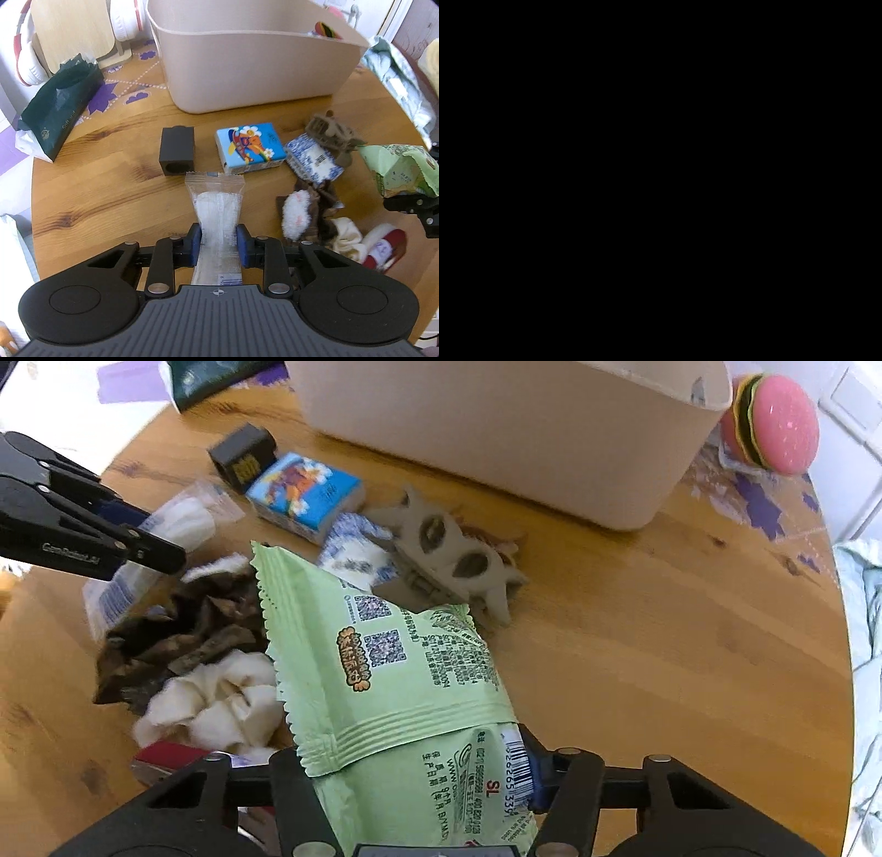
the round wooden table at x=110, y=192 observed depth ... 7.3 in
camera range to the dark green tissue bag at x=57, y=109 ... 7.6 in
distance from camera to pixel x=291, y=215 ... 6.6 in
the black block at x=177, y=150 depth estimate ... 7.2 in
